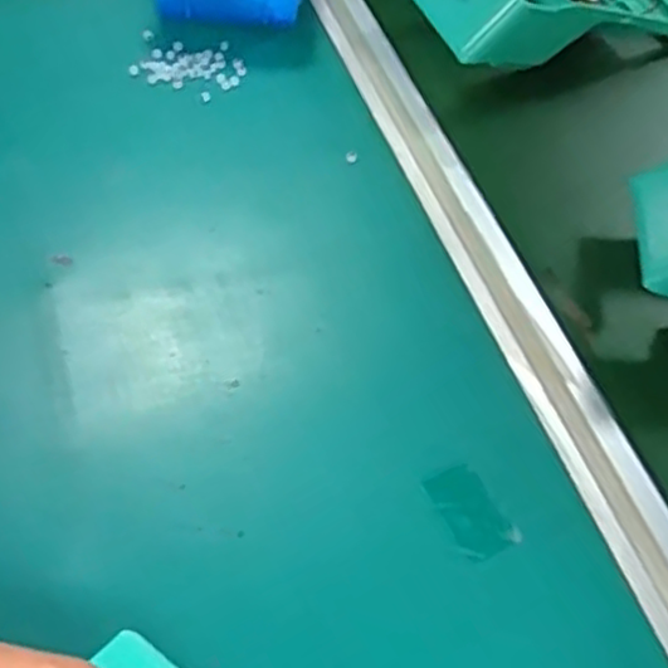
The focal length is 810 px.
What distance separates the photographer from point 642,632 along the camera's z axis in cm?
32.8

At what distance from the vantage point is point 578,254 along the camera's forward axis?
43.5 centimetres

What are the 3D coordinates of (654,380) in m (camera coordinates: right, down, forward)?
(0.154, 0.022, 0.402)

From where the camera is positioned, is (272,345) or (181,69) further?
(181,69)

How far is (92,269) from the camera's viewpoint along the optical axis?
1.243ft

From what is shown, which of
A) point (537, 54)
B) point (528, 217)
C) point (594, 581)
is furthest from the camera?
point (537, 54)

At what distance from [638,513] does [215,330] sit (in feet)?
0.657

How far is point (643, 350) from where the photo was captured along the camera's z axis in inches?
16.19

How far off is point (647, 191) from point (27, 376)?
0.317 meters

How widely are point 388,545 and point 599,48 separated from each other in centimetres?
36.6

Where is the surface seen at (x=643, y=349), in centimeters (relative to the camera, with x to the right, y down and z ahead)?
(15.2, 0.7, 41.2)

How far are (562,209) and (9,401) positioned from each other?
0.988ft

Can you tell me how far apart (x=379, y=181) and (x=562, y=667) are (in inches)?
9.72

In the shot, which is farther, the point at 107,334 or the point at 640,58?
the point at 640,58

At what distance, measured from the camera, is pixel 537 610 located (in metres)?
0.328

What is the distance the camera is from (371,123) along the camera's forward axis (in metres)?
0.462

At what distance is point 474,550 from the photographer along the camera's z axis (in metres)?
0.334

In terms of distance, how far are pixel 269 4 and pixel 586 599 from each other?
1.188ft

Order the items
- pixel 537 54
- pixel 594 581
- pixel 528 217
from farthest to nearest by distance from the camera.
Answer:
pixel 537 54 → pixel 528 217 → pixel 594 581

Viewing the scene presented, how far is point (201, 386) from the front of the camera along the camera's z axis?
354 millimetres

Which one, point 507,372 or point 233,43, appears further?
point 233,43

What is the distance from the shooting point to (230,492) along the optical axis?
332 millimetres

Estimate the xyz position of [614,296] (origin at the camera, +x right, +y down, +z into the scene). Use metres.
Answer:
(0.143, -0.020, 0.426)
